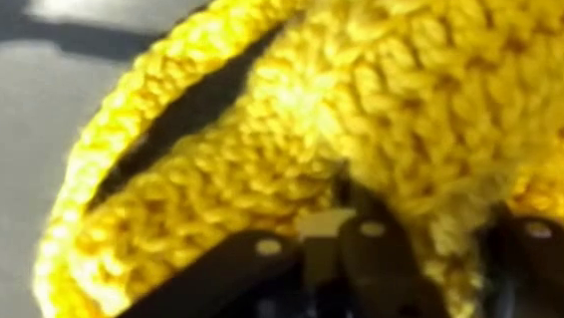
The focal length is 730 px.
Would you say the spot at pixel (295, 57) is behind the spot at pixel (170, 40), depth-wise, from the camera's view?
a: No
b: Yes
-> a: No
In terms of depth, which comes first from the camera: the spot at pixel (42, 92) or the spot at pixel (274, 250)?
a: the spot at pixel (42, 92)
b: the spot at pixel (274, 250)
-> b: the spot at pixel (274, 250)
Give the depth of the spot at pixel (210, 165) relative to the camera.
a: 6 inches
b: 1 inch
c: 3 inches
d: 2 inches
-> a: 6 inches
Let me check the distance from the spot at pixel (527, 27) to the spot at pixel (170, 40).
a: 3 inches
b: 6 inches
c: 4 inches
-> a: 3 inches
